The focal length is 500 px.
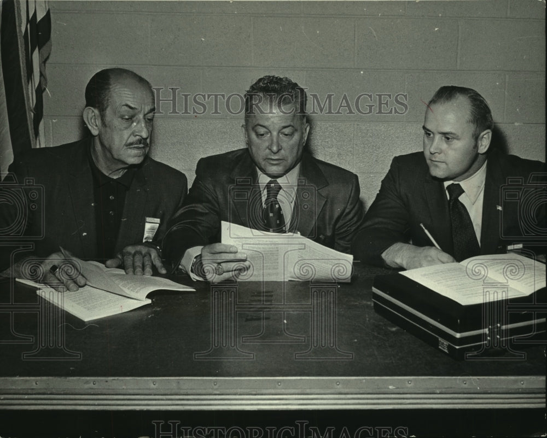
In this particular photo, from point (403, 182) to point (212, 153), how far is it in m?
1.20

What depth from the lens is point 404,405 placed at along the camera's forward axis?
1.22 meters

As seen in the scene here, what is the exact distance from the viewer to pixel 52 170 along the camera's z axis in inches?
102

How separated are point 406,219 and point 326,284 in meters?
0.94

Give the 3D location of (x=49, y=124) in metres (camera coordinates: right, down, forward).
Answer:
(-1.38, -0.58, 3.05)

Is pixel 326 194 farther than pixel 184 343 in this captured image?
Yes

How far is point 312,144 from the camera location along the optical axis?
10.2 feet

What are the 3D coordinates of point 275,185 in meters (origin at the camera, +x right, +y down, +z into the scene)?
(0.01, -0.18, 2.69)

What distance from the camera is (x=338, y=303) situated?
5.59 ft

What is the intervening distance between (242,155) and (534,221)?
5.19 feet

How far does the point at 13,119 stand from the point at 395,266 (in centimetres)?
212

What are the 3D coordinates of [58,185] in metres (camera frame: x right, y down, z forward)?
(-1.12, -0.18, 2.58)

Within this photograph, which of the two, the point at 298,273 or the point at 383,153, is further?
the point at 383,153

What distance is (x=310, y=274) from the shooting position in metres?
1.88

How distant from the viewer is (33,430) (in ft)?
6.87

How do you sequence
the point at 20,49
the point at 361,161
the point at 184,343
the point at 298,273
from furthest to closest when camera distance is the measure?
the point at 361,161 > the point at 20,49 > the point at 298,273 > the point at 184,343

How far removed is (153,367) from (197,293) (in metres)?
0.56

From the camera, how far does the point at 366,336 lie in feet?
4.74

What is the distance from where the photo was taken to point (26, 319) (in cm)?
157

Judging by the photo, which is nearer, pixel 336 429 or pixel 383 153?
pixel 336 429

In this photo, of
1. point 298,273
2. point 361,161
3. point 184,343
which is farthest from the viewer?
point 361,161

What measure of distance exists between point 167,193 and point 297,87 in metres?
0.92

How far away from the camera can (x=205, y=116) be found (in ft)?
10.1
